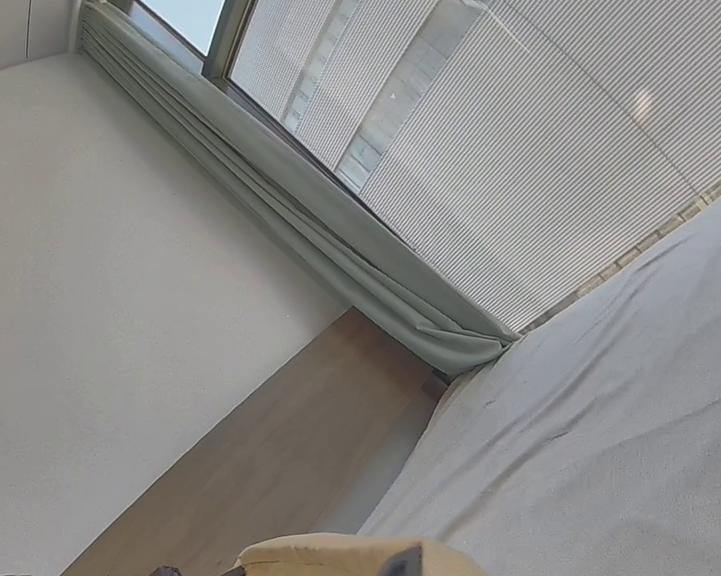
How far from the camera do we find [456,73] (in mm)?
1169

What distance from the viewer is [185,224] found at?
1475 millimetres

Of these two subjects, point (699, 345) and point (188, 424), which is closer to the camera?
point (699, 345)

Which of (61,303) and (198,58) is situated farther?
(198,58)

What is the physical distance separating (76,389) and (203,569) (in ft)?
1.90

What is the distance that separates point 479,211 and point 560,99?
0.44m

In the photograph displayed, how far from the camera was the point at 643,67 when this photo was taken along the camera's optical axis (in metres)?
0.85

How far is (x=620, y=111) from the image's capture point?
0.94 meters

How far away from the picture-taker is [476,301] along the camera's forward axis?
4.773 feet

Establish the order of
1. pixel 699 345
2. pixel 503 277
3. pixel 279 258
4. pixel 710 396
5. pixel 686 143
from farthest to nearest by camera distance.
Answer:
pixel 279 258 → pixel 503 277 → pixel 686 143 → pixel 699 345 → pixel 710 396

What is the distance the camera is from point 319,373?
132.5 centimetres

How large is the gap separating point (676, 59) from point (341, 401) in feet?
4.50

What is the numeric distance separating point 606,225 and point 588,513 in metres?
0.95

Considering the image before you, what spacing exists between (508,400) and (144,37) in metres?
1.99

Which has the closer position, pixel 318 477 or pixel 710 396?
pixel 710 396

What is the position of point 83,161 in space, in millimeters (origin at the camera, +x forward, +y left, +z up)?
(1445, 1072, 502)

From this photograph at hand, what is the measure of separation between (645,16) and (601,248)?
670mm

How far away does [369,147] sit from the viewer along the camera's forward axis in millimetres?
1458

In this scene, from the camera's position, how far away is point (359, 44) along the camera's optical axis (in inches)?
51.32

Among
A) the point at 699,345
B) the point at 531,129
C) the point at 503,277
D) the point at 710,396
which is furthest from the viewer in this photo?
the point at 503,277

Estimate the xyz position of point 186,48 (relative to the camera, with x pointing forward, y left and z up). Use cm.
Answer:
(172.9, 81.1, 109.6)

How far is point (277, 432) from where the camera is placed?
114.6cm

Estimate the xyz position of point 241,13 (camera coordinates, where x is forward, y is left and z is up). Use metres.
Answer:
(1.469, 0.486, 1.072)
